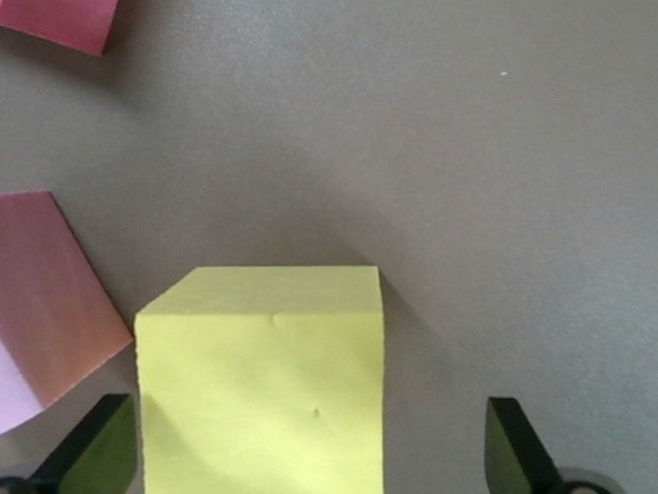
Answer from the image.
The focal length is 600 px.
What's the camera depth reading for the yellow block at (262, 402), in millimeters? 153
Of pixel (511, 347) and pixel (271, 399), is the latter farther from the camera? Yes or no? No
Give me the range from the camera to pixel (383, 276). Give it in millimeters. 207
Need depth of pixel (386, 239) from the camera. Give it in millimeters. 205
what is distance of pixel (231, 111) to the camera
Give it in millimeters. 201
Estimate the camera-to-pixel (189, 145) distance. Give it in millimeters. 204
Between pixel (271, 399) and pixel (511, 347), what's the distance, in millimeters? 96
